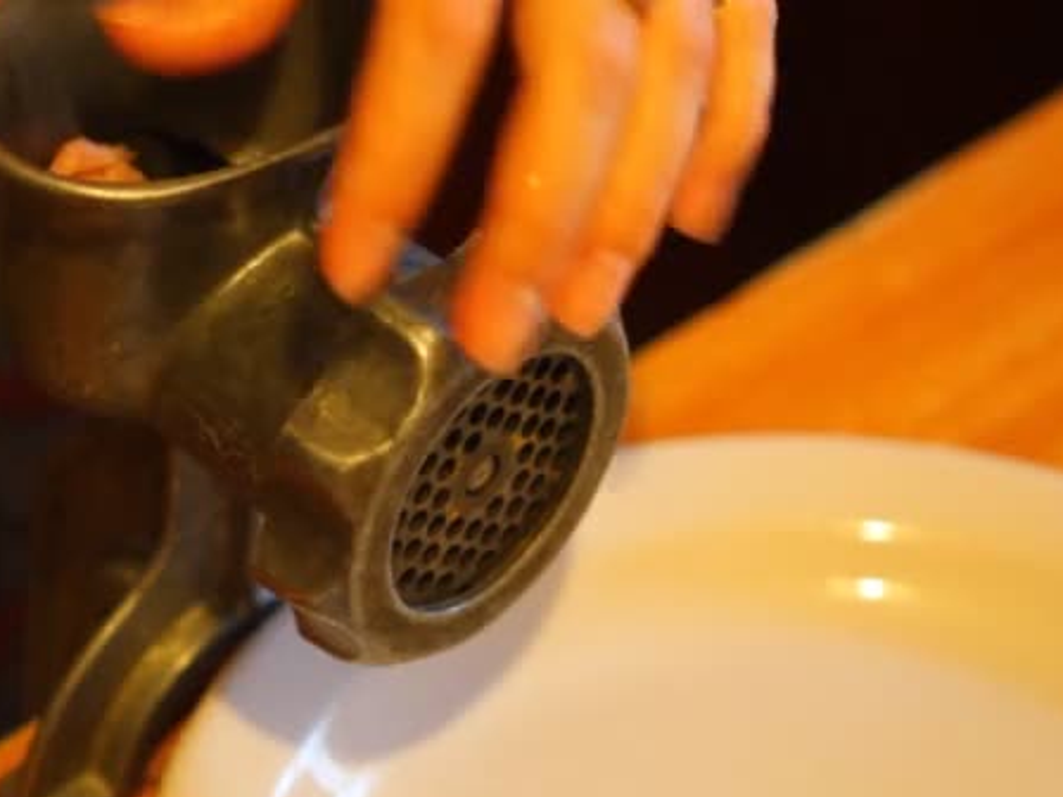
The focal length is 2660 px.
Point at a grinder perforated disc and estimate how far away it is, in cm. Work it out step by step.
Location: (492, 482)
Opposite edges: (406, 603), (575, 359)
Apparent size = √((575 − 406)² + (603 − 359)²) = 297 px
Real size ≈ 4.9 cm
Distance = focal length × real size / apparent size = 2660 × 4.9 / 297 = 43.9 cm
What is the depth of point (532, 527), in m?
0.45
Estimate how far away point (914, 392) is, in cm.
58.1
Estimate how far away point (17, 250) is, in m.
0.42
